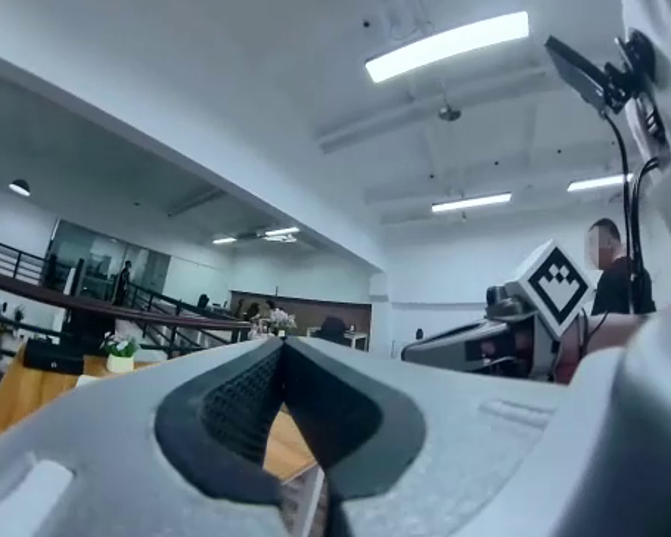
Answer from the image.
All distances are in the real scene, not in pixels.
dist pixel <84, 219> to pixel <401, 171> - 7.4 m
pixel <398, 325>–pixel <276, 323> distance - 3.6 m
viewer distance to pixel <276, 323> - 2.1 m
